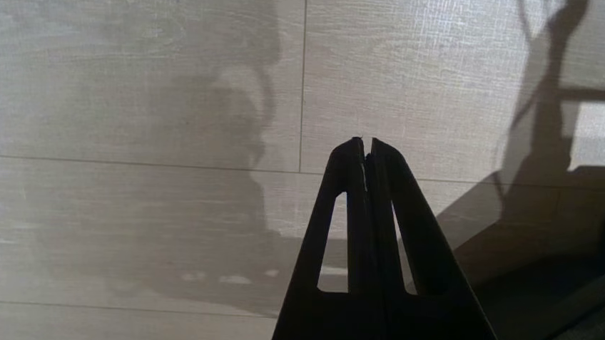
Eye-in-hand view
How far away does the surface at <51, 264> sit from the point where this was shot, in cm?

58.2 cm

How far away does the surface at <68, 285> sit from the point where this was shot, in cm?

59.3 cm

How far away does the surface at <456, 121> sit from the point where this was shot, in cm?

47.7 cm

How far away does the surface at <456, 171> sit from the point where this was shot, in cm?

49.8 cm

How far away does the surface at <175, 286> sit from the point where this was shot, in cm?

58.0 cm

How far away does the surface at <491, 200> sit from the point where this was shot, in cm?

50.8 cm

